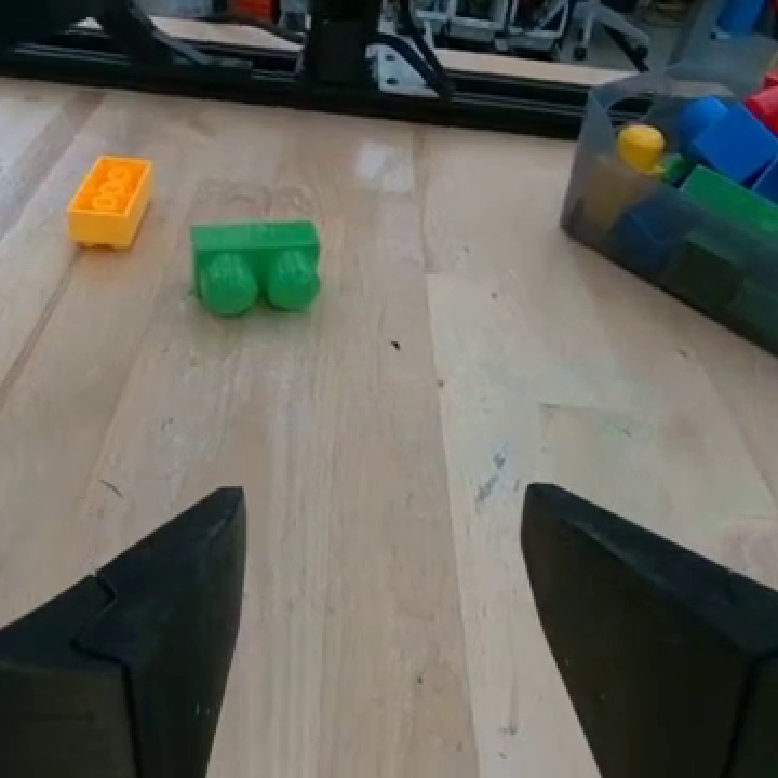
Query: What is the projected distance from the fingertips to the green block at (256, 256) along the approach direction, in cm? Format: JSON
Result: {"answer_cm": 24.7}
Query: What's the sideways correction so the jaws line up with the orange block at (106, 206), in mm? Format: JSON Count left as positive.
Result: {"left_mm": 123}
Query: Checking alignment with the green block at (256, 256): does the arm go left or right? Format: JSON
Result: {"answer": "left"}
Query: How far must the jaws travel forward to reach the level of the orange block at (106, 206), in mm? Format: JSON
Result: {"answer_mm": 292}
